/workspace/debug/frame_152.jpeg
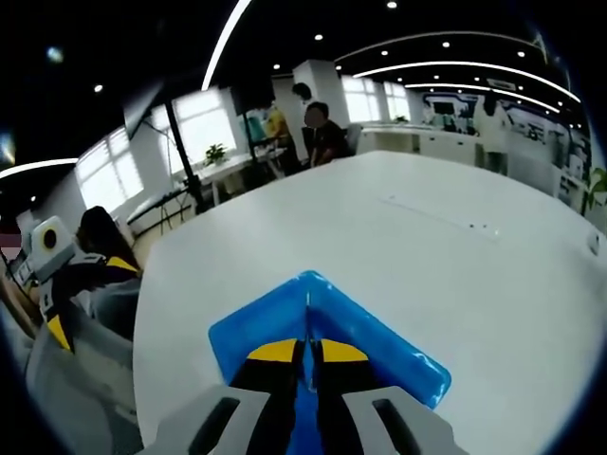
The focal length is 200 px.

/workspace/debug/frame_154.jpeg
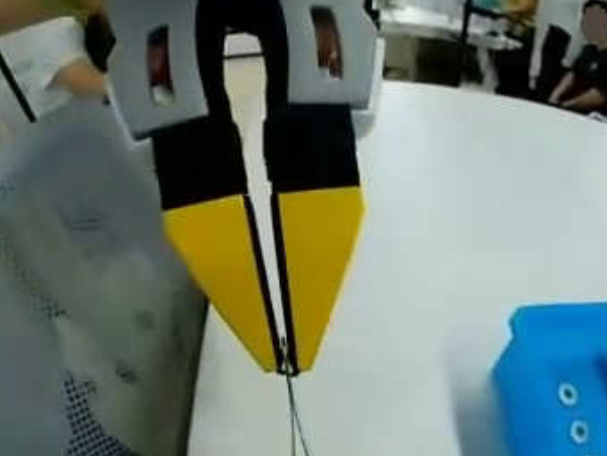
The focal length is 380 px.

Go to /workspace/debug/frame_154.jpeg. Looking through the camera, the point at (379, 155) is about 41.3 cm away.
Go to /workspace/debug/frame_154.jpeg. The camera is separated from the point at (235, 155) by 8.9 cm.
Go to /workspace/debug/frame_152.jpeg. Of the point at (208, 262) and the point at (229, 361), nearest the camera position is the point at (229, 361).
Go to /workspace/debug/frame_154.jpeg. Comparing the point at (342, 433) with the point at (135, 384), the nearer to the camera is the point at (342, 433).
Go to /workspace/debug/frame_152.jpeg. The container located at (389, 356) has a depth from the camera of 13.0 cm.
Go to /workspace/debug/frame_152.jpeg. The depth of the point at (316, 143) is 188.6 cm.
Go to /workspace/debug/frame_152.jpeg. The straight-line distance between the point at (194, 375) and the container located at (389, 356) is 20.6 cm.
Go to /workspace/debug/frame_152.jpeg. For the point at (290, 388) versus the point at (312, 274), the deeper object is the point at (312, 274).
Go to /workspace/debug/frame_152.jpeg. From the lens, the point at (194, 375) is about 16.5 cm away.
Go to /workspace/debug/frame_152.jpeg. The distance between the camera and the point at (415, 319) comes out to 18.1 cm.
